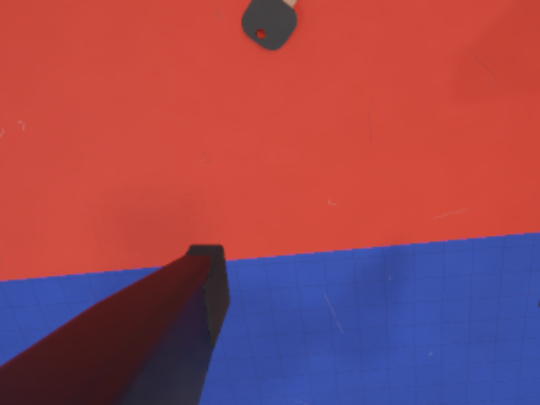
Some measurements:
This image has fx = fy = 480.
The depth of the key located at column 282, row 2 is 7.2 in.
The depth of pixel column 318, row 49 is 7.5 in.
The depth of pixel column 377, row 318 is 9.6 in.
